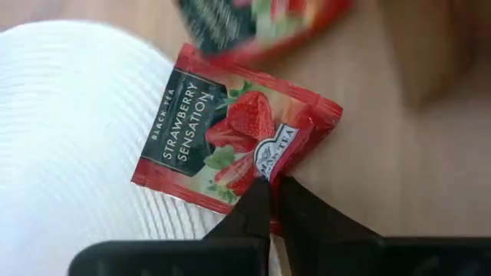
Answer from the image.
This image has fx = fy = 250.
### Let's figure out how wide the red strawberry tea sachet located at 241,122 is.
6 cm

